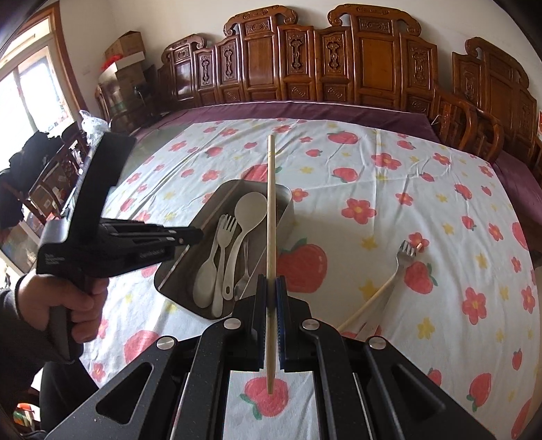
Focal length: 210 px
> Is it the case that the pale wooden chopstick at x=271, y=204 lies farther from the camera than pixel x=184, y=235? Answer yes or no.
No
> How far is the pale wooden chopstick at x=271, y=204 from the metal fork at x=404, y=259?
22.3 centimeters
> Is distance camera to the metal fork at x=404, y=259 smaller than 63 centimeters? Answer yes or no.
Yes
